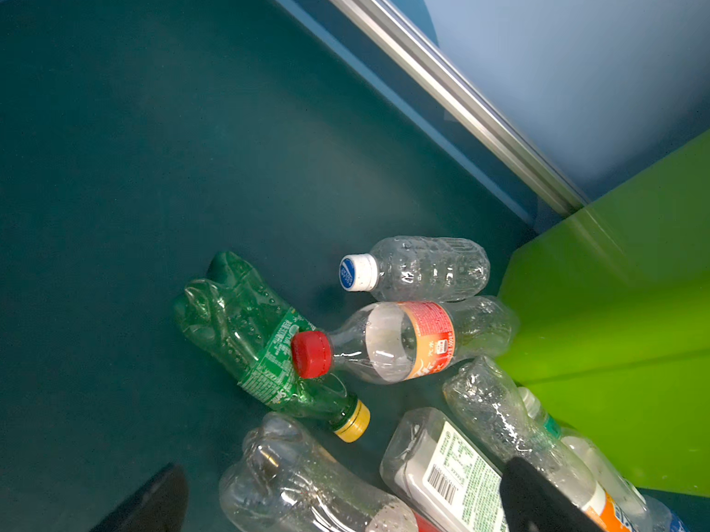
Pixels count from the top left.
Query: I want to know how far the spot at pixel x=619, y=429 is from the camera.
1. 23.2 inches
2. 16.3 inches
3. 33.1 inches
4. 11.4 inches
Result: 4. 11.4 inches
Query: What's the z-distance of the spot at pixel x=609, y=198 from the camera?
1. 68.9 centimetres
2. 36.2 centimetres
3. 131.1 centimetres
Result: 2. 36.2 centimetres
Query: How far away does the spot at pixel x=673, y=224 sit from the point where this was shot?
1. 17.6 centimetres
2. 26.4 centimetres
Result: 2. 26.4 centimetres
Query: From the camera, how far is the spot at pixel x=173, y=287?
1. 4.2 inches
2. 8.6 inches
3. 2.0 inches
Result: 2. 8.6 inches
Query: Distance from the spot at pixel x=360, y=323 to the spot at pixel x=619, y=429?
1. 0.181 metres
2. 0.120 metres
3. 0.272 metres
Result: 3. 0.272 metres
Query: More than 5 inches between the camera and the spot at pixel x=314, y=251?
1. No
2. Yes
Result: 2. Yes
